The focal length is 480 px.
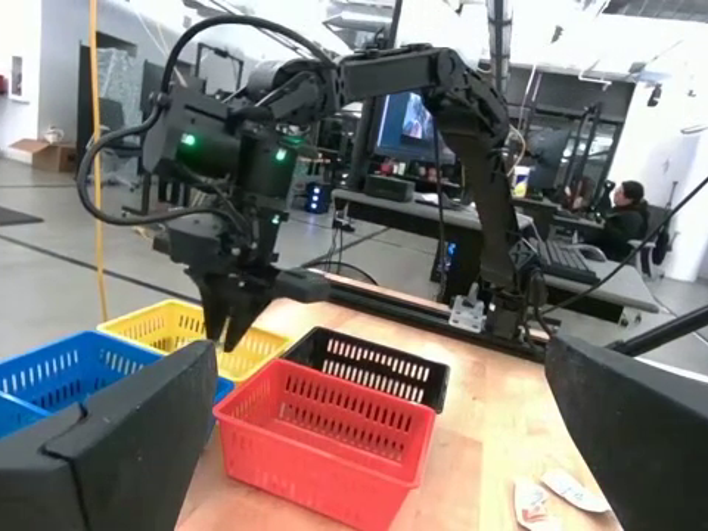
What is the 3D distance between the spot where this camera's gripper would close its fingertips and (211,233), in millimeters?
293

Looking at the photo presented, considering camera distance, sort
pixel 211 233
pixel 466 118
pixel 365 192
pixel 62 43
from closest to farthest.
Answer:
1. pixel 211 233
2. pixel 466 118
3. pixel 365 192
4. pixel 62 43

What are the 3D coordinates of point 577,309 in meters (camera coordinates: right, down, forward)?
(0.485, 0.095, 1.056)

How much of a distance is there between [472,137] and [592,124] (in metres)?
4.306

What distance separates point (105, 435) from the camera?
0.209ft

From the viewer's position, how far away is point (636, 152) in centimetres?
445.3

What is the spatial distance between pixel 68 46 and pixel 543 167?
478.8 cm

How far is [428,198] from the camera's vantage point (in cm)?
134.0

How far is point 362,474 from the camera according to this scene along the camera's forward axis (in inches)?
12.00

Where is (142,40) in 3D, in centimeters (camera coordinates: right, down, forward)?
(-202.9, -215.5, 448.3)

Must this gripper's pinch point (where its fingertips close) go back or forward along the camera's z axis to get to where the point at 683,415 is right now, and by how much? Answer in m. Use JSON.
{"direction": "back", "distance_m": 0.039}

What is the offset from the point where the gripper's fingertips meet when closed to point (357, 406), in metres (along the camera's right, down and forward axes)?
(-0.003, 0.102, 0.304)

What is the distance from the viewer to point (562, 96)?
14.469ft

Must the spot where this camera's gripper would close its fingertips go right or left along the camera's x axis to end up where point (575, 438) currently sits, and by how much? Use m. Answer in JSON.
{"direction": "right", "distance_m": 0.039}

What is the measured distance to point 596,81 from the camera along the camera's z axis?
4358 millimetres

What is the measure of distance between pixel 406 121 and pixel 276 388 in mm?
999

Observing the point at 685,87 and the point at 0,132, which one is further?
the point at 0,132

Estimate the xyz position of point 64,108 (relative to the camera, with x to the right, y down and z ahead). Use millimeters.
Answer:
(-3044, -1650, 4868)

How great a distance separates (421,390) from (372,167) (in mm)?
844

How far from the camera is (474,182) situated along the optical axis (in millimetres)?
633

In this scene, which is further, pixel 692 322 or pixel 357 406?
pixel 692 322

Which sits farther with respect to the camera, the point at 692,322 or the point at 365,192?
the point at 365,192

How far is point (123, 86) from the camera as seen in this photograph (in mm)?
4375

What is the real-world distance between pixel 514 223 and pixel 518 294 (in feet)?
0.384

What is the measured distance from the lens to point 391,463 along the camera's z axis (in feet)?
1.318

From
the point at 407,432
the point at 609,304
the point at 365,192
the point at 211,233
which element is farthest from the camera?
the point at 365,192

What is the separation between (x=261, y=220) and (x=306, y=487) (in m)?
0.218
